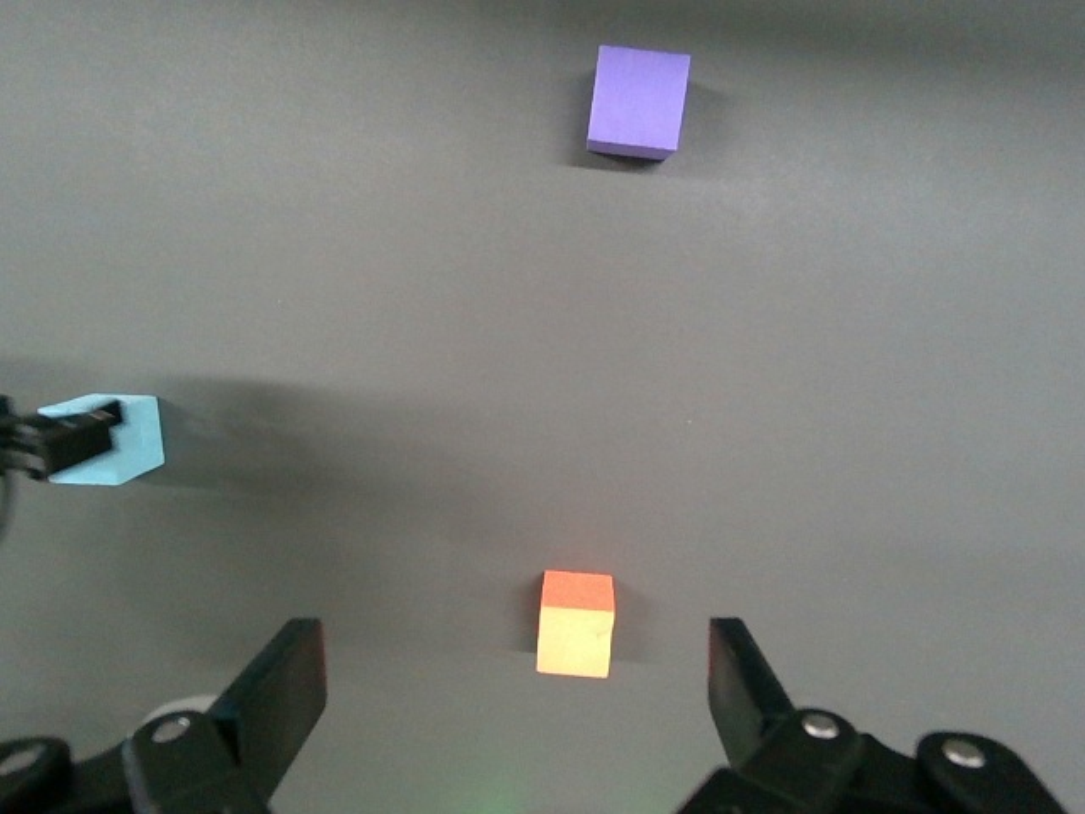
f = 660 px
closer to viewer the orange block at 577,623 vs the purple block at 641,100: purple block
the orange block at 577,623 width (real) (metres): 0.06
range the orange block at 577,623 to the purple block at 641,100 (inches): 16
